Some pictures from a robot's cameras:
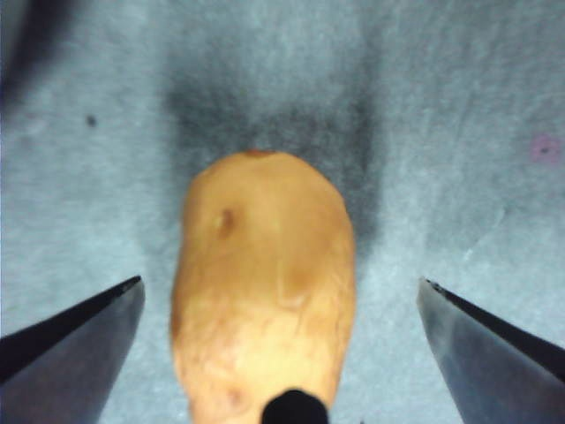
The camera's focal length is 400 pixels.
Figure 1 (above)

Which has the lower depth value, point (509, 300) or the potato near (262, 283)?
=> potato near (262, 283)
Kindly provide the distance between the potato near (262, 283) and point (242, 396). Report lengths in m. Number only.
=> 0.029
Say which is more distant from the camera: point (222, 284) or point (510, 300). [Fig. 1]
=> point (510, 300)
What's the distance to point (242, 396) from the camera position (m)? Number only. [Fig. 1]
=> 0.100
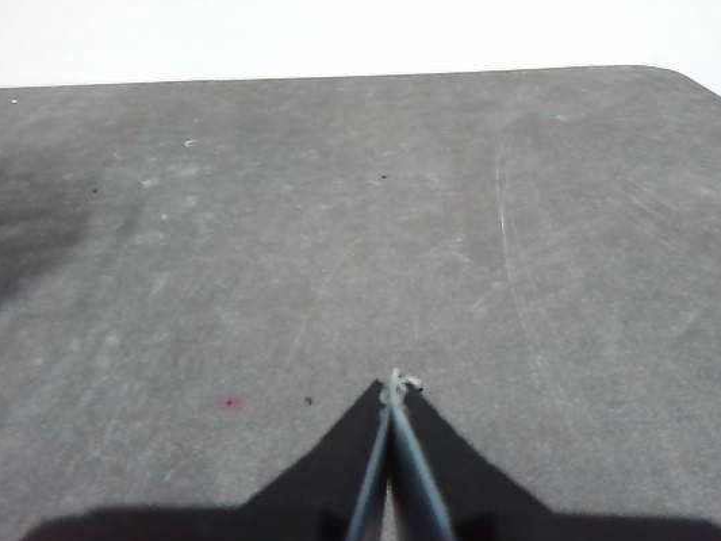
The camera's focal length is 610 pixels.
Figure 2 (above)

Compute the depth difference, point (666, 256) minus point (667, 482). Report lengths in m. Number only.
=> 0.140
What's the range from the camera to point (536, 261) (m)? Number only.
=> 0.385
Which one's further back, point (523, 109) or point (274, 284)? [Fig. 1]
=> point (523, 109)
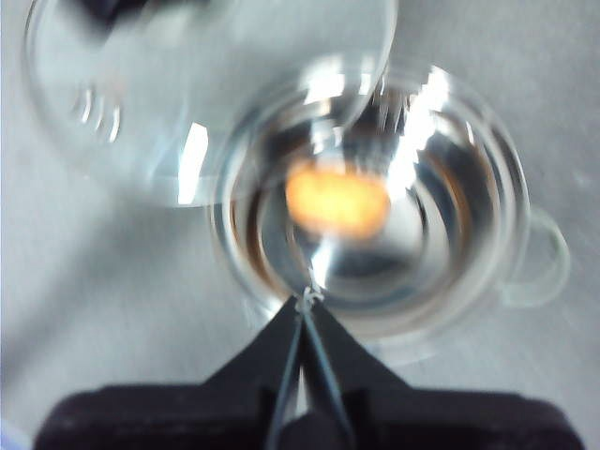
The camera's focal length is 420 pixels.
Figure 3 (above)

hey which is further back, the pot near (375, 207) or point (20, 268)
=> point (20, 268)
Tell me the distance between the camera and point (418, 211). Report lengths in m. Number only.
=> 0.406
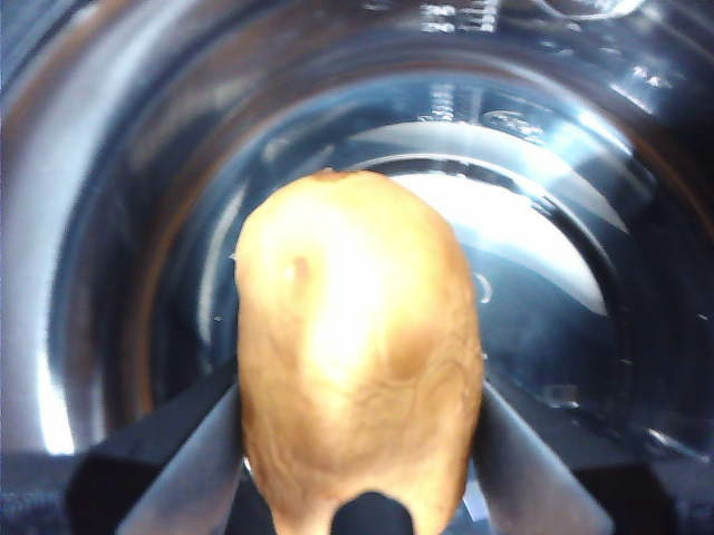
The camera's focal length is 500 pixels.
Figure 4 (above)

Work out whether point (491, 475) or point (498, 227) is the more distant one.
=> point (498, 227)
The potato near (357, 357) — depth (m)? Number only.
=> 0.078
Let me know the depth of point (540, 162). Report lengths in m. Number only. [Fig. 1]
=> 0.142
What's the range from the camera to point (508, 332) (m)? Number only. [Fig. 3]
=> 0.410
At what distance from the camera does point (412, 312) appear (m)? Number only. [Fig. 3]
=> 0.346
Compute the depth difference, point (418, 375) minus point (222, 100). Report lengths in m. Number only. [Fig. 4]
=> -0.051
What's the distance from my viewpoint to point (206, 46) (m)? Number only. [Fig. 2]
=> 0.699
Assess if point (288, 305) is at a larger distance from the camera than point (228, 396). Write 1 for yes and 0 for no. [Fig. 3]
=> 1
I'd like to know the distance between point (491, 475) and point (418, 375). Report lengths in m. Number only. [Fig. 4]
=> 0.024
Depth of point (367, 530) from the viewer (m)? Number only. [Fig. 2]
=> 0.092
